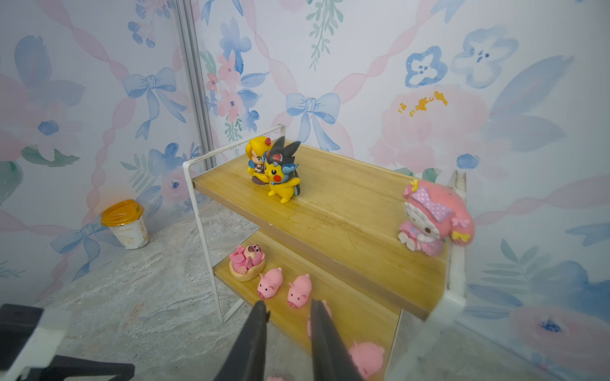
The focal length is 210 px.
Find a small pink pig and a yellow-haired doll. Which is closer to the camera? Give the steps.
Small pink pig: pixel (272, 279), depth: about 33.4 cm
Yellow-haired doll: pixel (259, 144), depth: about 24.8 cm
Comparison: 24.8 < 33.4
Closer to the camera: yellow-haired doll
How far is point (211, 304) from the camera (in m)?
0.492
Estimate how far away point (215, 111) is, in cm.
69.2
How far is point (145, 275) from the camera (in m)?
0.543
